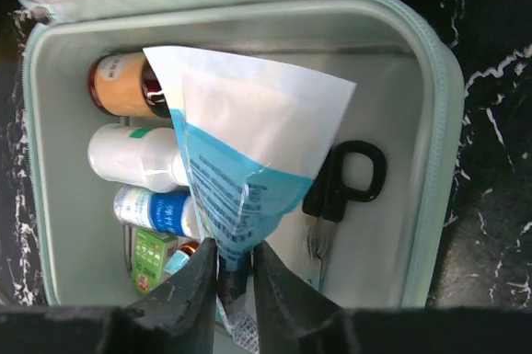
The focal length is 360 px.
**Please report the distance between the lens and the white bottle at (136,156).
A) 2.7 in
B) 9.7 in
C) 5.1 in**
B

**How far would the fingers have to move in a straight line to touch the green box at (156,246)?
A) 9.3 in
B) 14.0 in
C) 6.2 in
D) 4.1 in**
C

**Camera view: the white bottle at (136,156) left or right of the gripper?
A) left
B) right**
A

